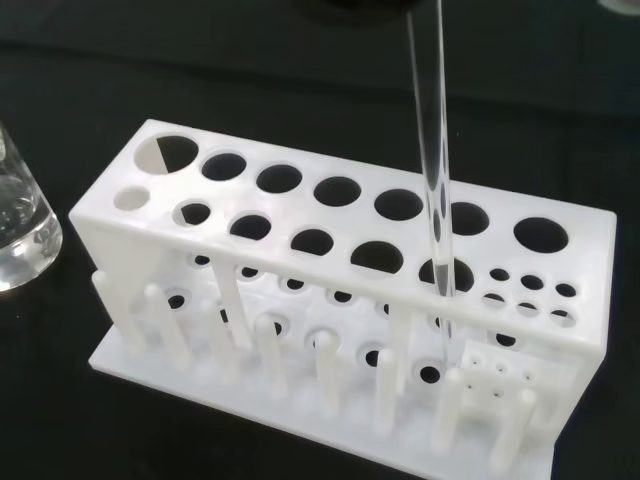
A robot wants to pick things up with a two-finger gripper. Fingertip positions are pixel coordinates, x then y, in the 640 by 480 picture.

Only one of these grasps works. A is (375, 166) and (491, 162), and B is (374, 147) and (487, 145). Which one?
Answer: A

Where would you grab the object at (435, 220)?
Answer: [[398, 186], [472, 188]]

